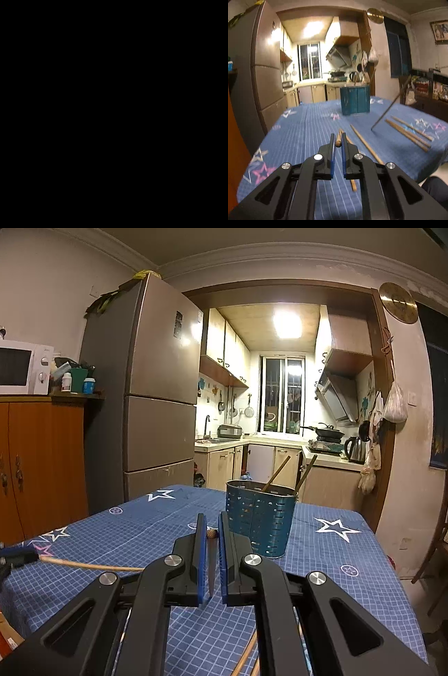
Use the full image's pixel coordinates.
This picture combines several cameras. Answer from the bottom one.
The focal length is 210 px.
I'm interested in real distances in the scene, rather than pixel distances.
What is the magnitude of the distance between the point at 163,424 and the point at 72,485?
0.570 m

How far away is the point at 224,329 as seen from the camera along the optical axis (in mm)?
2255

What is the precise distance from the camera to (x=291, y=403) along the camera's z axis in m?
3.438

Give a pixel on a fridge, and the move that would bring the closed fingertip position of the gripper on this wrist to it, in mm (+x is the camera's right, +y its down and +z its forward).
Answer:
[157, 400], offset (-323, -303, 874)

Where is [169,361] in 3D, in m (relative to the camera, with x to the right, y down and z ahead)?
(-0.284, -0.487, 1.036)

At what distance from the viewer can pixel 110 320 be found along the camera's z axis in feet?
2.976

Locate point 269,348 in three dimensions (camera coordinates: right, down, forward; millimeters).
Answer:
(784, -1724, 3198)

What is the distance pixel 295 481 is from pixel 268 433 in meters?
1.056

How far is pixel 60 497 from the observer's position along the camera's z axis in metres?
0.766

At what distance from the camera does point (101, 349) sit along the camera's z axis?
3.108ft

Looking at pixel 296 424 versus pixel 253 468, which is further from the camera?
pixel 296 424

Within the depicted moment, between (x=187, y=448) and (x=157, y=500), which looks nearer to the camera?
(x=157, y=500)

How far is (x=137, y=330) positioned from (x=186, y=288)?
104.6 cm

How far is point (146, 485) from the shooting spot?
0.992 meters

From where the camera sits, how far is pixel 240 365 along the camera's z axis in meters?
2.894

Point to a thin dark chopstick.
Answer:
(210,572)

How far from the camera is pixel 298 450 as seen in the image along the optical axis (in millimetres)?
2860

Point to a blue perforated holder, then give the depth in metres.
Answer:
(259, 520), 0.401 metres

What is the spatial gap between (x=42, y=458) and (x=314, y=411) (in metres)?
3.453

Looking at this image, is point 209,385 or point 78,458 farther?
point 209,385
